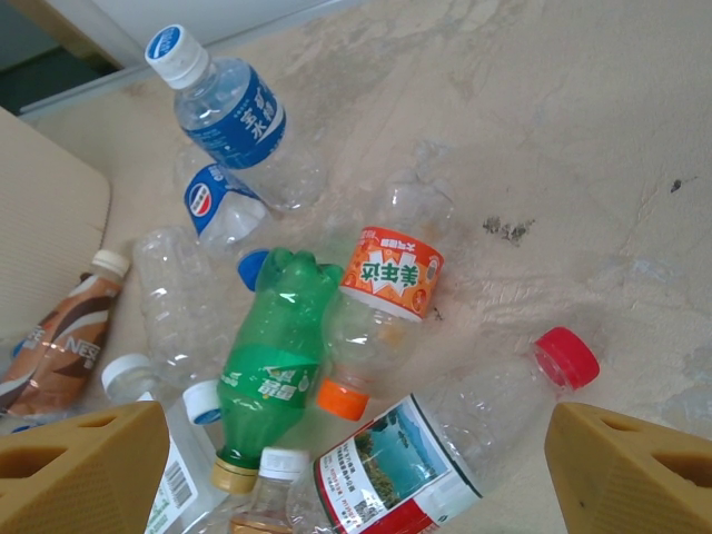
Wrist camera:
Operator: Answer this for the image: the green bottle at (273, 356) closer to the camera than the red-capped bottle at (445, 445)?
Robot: No.
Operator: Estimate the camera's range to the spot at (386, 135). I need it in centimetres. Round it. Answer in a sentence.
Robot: Looking through the camera, the spot at (386, 135) is about 37 centimetres away.
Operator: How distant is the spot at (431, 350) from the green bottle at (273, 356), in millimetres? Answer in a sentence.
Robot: Measured in 3D, the distance from the green bottle at (273, 356) to the spot at (431, 350) is 103 millimetres.
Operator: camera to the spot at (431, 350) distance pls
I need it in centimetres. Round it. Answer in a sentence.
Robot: The range from the camera to the spot at (431, 350) is 29 centimetres.
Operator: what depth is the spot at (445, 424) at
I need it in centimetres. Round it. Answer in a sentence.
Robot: Measured from the camera, the spot at (445, 424) is 21 centimetres away.
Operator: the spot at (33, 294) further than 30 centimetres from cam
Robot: Yes.
